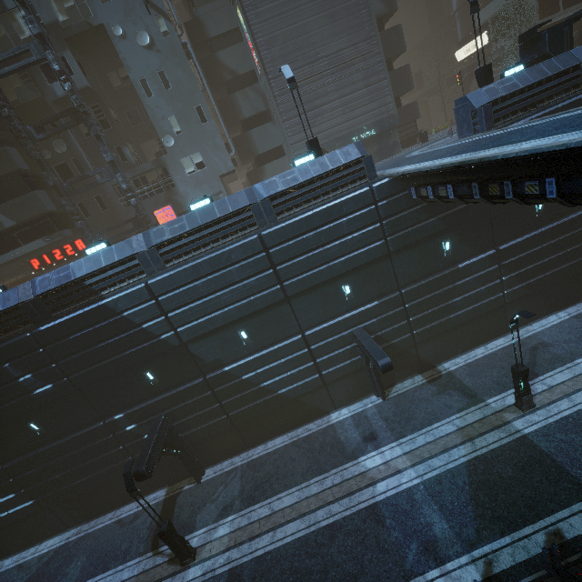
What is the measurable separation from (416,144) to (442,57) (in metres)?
24.9

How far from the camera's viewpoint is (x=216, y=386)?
53.6ft

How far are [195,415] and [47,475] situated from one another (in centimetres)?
886

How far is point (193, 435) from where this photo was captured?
1705cm

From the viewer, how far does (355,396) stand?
60.0 feet

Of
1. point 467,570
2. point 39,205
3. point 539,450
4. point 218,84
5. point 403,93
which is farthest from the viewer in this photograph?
point 403,93

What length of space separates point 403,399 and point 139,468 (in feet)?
46.2

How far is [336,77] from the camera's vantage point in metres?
22.5

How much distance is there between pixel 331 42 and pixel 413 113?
32.8ft

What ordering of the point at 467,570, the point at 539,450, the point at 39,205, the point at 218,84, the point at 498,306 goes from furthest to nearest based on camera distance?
the point at 218,84
the point at 39,205
the point at 498,306
the point at 539,450
the point at 467,570

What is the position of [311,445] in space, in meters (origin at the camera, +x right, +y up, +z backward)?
(1.18, -8.86, -16.72)

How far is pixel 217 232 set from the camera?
1447cm

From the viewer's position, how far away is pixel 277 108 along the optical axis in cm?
2248

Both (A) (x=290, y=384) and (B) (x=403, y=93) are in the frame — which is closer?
(A) (x=290, y=384)

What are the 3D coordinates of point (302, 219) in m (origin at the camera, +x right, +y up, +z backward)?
(0.56, 3.51, -14.29)

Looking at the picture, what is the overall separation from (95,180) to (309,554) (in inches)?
1107

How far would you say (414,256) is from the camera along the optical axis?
52.5 feet

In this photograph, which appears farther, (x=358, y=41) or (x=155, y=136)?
(x=155, y=136)

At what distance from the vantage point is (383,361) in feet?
43.6

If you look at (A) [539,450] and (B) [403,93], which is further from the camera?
(B) [403,93]

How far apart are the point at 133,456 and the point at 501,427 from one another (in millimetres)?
19762

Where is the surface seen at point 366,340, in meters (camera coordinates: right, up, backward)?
(3.90, -2.58, -15.14)

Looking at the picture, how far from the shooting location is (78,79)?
839 inches
